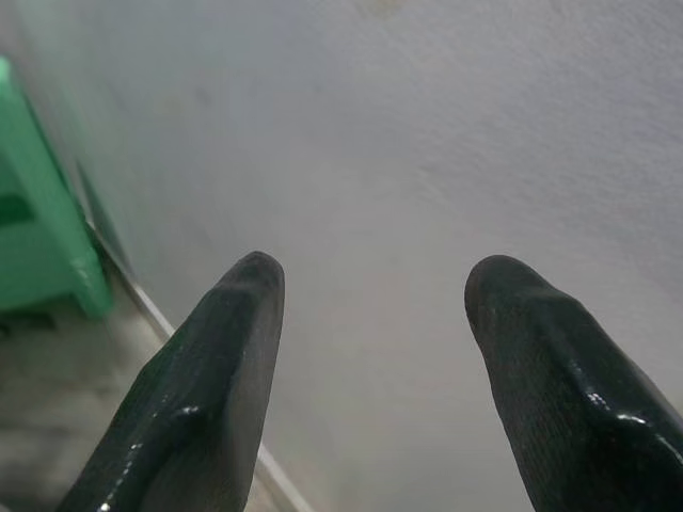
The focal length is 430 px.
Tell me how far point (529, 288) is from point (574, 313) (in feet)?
0.034

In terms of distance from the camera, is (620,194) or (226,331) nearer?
(226,331)

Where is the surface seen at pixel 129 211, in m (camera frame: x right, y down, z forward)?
(-0.432, -0.080, 0.877)

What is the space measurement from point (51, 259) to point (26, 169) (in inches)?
8.54

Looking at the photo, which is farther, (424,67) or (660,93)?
(424,67)

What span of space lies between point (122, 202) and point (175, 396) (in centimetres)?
94.8

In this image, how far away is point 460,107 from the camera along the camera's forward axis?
0.789 feet

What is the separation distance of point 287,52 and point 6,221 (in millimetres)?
840

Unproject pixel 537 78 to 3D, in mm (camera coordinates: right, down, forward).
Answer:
(93, -82, 205)

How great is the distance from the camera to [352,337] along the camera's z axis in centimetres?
41.3

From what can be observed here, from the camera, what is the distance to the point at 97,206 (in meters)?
1.031

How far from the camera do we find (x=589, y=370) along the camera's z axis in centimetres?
6.1

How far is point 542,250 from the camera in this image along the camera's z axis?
0.773ft

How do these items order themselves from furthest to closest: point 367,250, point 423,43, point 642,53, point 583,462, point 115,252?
point 115,252, point 367,250, point 423,43, point 642,53, point 583,462

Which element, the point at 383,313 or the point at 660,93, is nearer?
the point at 660,93

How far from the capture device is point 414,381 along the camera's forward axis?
0.360 m

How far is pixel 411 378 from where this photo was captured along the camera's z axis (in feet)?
1.191

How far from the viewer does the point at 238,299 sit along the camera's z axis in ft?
0.242

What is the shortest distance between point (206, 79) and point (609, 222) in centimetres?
40.1

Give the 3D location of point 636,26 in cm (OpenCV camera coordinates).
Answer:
(11.6, -8.9, 17.0)

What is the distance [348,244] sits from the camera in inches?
14.34

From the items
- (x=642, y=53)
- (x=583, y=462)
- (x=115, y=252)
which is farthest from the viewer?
(x=115, y=252)

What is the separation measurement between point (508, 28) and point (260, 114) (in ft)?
0.805
